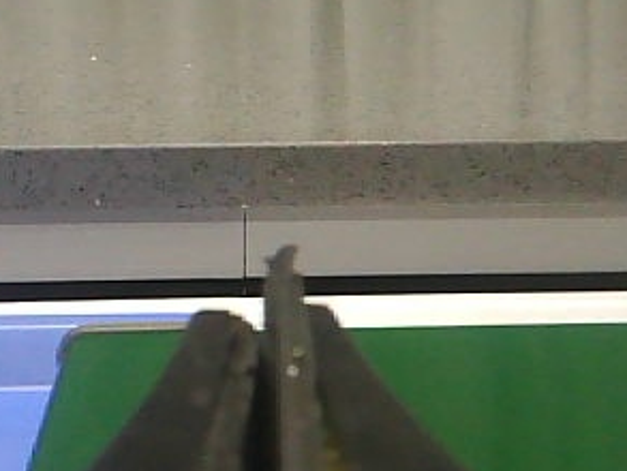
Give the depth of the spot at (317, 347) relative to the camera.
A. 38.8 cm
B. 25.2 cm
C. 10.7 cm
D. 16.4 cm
C. 10.7 cm
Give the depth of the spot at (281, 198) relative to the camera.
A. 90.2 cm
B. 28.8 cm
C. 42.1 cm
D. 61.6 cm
D. 61.6 cm
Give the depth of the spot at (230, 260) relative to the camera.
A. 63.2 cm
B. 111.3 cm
A. 63.2 cm
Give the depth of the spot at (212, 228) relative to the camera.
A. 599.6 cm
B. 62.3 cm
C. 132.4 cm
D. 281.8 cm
B. 62.3 cm
